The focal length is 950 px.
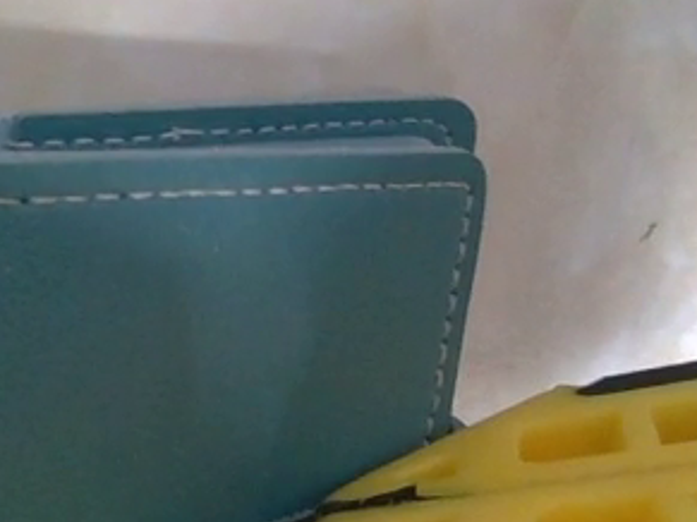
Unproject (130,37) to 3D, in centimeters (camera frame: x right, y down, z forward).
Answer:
(-2.1, -2.2, 9.0)

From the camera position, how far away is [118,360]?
79 mm

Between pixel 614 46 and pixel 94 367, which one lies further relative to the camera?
pixel 614 46

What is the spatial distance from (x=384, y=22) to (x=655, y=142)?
64 mm

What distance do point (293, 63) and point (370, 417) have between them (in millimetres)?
40

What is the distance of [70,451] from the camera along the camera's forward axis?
0.079 m

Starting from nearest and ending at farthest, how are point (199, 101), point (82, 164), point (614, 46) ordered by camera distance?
point (82, 164)
point (199, 101)
point (614, 46)

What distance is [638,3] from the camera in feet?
0.478

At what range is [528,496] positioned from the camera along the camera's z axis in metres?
0.091

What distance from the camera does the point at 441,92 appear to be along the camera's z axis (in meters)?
0.122

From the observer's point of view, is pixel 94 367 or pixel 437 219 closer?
pixel 94 367

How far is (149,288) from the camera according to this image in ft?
0.261

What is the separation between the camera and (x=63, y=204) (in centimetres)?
7.2

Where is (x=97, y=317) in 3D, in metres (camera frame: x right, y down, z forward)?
(-0.021, 0.005, 0.077)

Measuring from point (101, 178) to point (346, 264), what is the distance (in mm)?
29

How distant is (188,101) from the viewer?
0.096 m

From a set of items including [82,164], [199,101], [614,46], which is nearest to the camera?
[82,164]

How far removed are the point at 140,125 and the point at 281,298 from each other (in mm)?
23

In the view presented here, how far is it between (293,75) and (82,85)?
2.6 cm

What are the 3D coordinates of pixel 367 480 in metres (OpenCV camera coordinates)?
(0.002, 0.023, 0.101)

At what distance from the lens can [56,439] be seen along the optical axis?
0.255 ft

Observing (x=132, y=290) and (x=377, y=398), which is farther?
(x=377, y=398)

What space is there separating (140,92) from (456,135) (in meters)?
0.047
